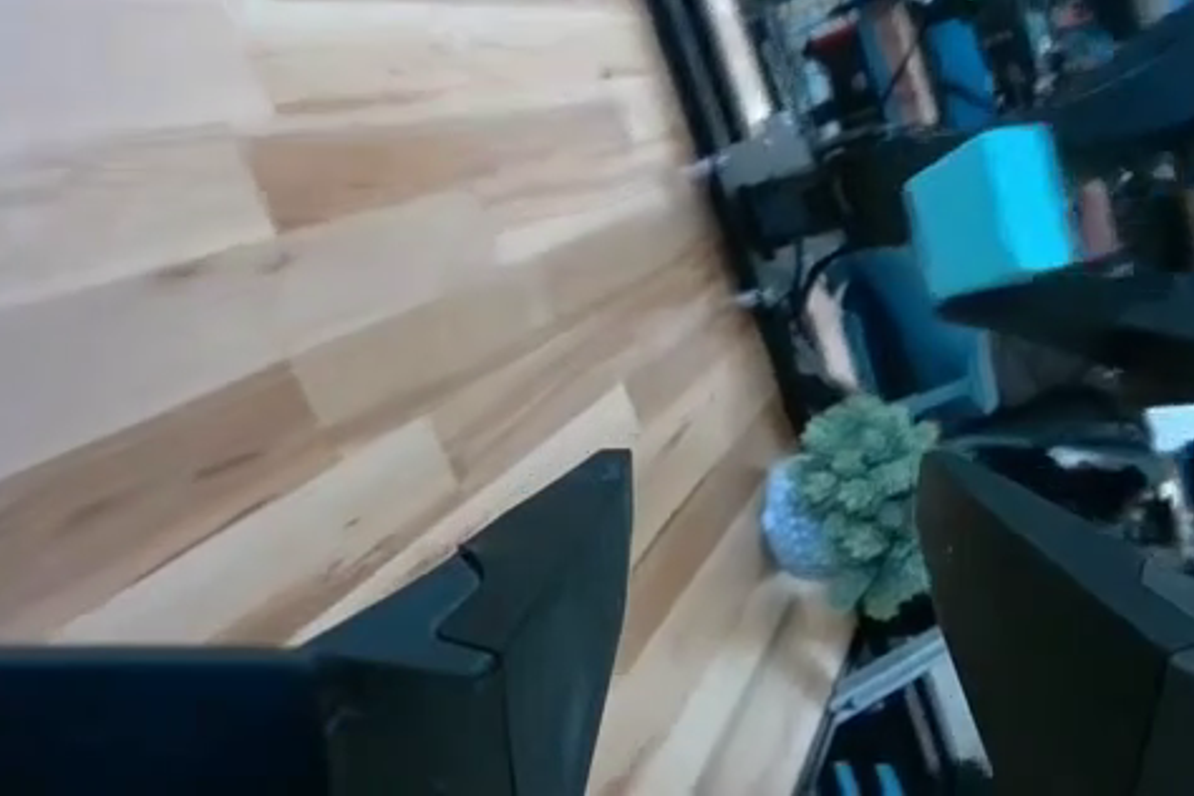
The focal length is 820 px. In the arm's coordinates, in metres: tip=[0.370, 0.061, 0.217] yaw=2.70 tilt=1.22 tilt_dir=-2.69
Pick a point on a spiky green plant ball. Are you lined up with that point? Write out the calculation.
Spiky green plant ball: pixel (865, 442)
Spot straight below the gripper: (3, 622)
Error right in the image ≈ 0.395 m
Error up in the image ≈ 0.160 m
Image right, in the arm's axes = (cos(yaw), sin(yaw)) = (cos(2.70), sin(2.70)) = (-0.904, 0.427)
Image up, in the arm's axes = (-sin(yaw), cos(yaw)) = (-0.427, -0.904)
Move = error right × image right + error up × image up = 0.395 × (-0.904, 0.427) + 0.160 × (-0.427, -0.904) = (-0.425, 0.024) m
Target = tip + move = (0.370, 0.061) + (-0.425, 0.024) = (-0.055, 0.085) m
Distance to move = √((-0.425)² + 0.024²) = 0.426 m
Lined up (within 0.02 m)? 0.426 ≥ 0.02, so no
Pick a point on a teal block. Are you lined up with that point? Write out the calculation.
Teal block: pixel (988, 200)
Spot straight below the gripper: (3, 622)
Error right in the image ≈ 0.064 m
Error up in the image ≈ 0.081 m
Image right, in the arm's axes = (cos(yaw), sin(yaw)) = (cos(2.70), sin(2.70)) = (-0.904, 0.427)
Image up, in the arm's axes = (-sin(yaw), cos(yaw)) = (-0.427, -0.904)
Move = error right × image right + error up × image up = 0.064 × (-0.904, 0.427) + 0.081 × (-0.427, -0.904) = (-0.092, -0.046) m
Target = tip + move = (0.370, 0.061) + (-0.092, -0.046) = (0.278, 0.015) m
Distance to move = √((-0.092)² + (-0.046)²) = 0.103 m
Lined up (within 0.02 m)? 0.103 ≥ 0.02, so no
